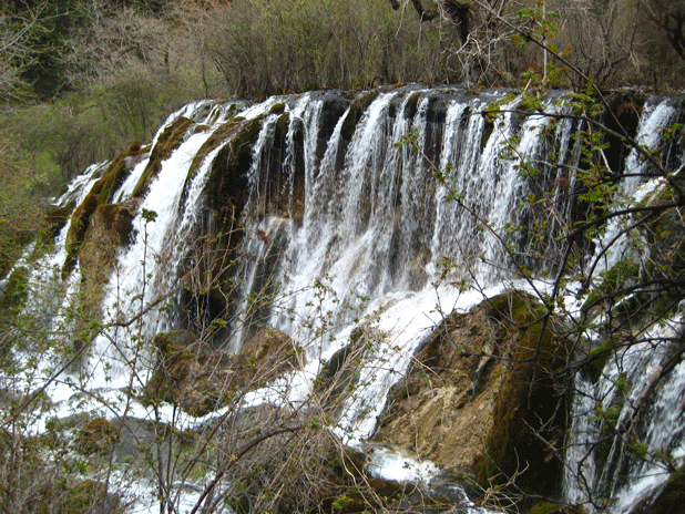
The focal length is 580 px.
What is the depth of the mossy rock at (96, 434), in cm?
385.9
